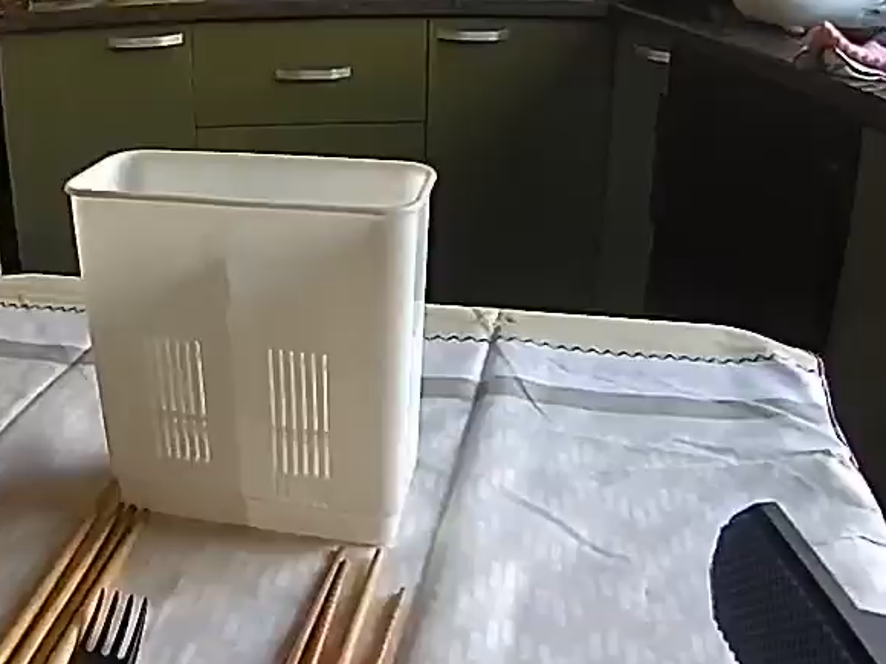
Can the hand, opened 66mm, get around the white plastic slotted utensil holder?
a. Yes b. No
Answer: b
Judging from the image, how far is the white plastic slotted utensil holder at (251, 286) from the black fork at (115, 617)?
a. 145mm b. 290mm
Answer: a
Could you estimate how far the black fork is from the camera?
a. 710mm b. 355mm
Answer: b
